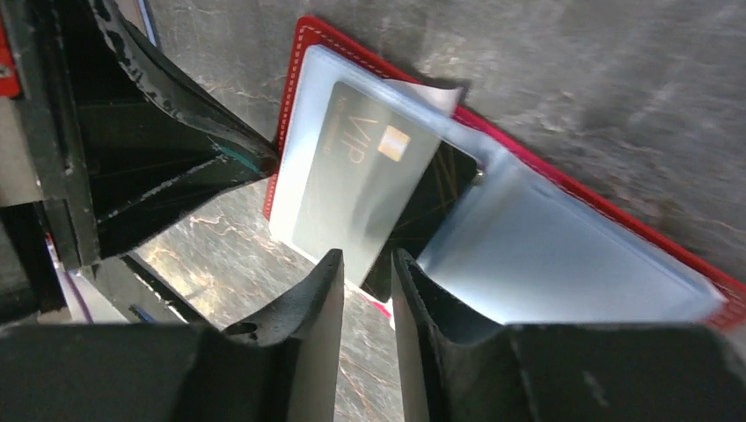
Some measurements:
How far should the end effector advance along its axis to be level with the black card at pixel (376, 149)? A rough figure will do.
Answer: Approx. 20 millimeters.
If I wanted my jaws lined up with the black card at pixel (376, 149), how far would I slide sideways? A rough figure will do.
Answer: From here, 3 millimeters to the right.
